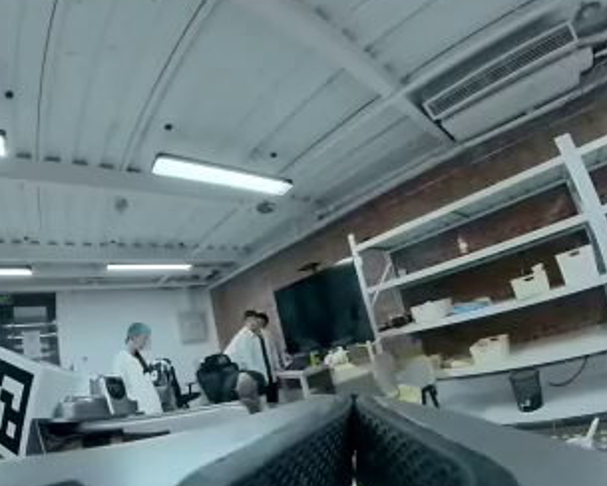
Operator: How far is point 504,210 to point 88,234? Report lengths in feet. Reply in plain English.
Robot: Straight-line distance, point 504,210 to point 88,234: 15 feet.
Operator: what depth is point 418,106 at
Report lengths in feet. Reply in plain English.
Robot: The z-distance from the camera to point 418,106 is 7 feet.
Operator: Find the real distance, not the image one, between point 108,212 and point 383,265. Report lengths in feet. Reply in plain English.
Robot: From point 108,212 to point 383,265 it is 10 feet.
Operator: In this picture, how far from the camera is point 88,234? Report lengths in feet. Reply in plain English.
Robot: The depth of point 88,234 is 12 feet.
